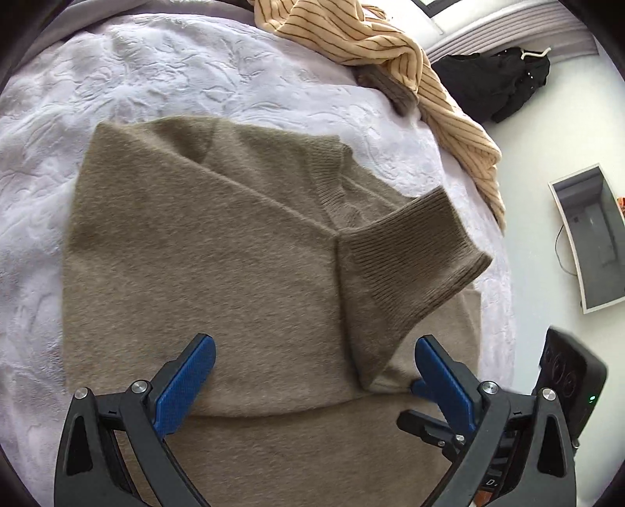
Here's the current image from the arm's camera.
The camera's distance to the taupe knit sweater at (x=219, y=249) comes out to 13.5 cm.
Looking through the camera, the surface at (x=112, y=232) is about 9.9 cm away.
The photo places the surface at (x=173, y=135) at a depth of 12.5 cm.
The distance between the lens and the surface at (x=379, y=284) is 15.9 cm.
